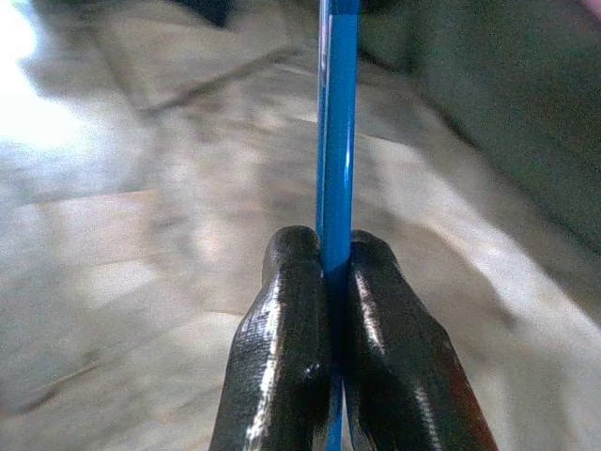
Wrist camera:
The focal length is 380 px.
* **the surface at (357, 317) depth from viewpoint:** 2.5in.
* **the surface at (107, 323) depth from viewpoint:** 32.3in.
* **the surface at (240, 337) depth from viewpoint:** 2.5in.
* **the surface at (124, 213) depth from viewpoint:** 37.2in.
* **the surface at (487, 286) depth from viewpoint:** 32.4in.
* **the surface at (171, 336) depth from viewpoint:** 31.5in.
